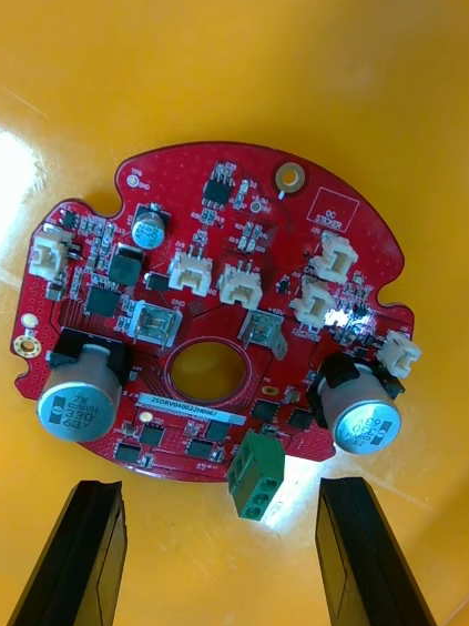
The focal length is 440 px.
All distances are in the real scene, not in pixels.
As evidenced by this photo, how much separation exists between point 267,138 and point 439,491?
0.122 metres

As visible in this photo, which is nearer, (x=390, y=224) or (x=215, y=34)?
(x=215, y=34)

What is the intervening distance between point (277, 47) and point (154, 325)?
6.7 cm

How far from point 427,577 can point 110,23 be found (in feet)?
0.629

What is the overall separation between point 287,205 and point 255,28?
0.039 m

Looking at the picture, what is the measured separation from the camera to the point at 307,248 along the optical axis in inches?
3.68

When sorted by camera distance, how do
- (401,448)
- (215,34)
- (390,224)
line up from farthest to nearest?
(401,448) → (390,224) → (215,34)

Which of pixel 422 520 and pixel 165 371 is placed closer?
pixel 165 371

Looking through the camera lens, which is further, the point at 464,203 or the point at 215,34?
the point at 464,203

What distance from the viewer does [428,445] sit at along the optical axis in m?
0.136

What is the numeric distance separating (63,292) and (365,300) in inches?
2.66

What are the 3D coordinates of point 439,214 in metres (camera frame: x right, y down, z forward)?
(0.052, -0.025, 0.111)

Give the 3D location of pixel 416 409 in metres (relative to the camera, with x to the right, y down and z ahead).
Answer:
(0.054, 0.028, 0.131)

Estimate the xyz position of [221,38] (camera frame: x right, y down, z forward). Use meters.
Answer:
(-0.003, -0.058, 0.089)

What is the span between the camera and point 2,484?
11.9 centimetres

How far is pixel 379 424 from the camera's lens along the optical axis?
0.324 ft

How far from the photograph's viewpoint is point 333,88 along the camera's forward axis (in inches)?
3.78

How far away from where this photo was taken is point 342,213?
3.58 inches

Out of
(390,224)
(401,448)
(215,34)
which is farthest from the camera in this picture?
(401,448)

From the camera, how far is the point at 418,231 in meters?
0.111

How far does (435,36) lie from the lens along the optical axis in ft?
0.313

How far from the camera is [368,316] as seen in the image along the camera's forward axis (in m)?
0.104

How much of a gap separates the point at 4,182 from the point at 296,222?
64mm
